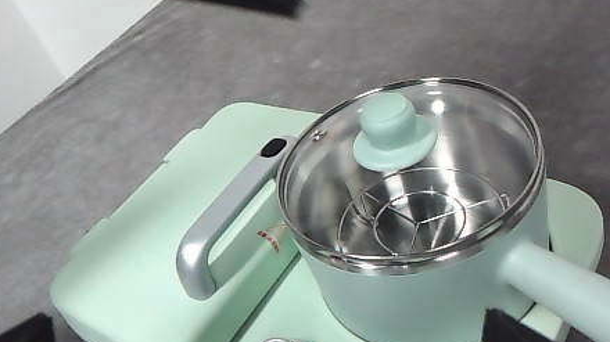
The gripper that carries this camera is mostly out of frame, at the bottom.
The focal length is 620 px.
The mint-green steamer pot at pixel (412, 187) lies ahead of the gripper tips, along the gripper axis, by 27 centimetres.
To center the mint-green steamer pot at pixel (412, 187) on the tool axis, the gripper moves 9 centimetres right and 8 centimetres down.
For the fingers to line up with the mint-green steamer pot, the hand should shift 9 centimetres right.
